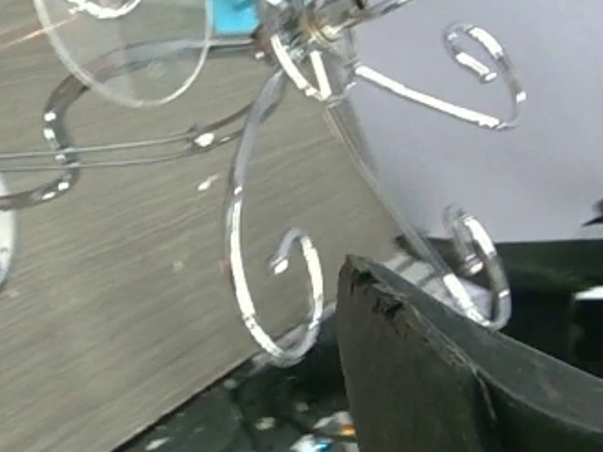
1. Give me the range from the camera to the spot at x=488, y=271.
It's about 41.7 centimeters away.
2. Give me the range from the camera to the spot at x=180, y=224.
It's about 66.6 centimeters away.
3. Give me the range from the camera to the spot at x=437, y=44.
It's about 89.6 centimeters away.
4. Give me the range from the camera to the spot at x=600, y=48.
It's about 82.0 centimeters away.
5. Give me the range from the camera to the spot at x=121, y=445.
It's about 57.1 centimeters away.
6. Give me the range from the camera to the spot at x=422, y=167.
It's about 95.1 centimeters away.
